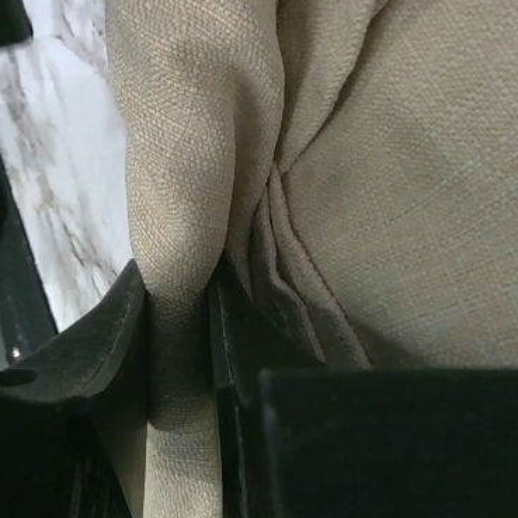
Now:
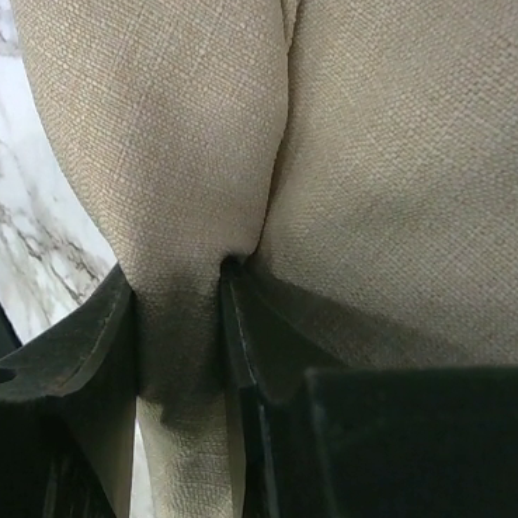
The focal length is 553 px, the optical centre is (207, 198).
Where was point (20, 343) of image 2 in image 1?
[54, 317]
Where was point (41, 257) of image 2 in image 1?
[83, 263]
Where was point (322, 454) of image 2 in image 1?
on the gripper
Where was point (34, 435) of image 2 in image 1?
on the gripper
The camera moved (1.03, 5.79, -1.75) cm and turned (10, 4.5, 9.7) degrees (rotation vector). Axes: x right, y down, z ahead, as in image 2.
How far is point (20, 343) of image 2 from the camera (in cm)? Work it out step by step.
Same point in image 1: (54, 317)
Lens distortion: small
Without the rotation = (54, 317) rotated by (-10, -4.5, -9.7) degrees = (28, 458)
Disparity in y = 458 - 343 = 115 px
Pixels from centre = 458 - 198 = 260 px
Depth = (focal length * move down - pixels from centre * move ahead) / disparity = (553 * 5.79 - 260 * (-1.75)) / 115 = (3201.87 - (-455)) / 115 = 3656.87 / 115 = 31.8 cm
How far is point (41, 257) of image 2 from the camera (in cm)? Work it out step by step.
Same point in image 1: (83, 263)
Lens distortion: small
Without the rotation = (83, 263) rotated by (-10, -4.5, -9.7) degrees = (53, 391)
Disparity in y = 391 - 257 = 134 px
Pixels from centre = 391 - 198 = 193 px
Depth = (focal length * move down - pixels from centre * move ahead) / disparity = (553 * 5.79 - 193 * (-1.75)) / 134 = (3201.87 - (-337.75)) / 134 = 3539.62 / 134 = 26.4 cm
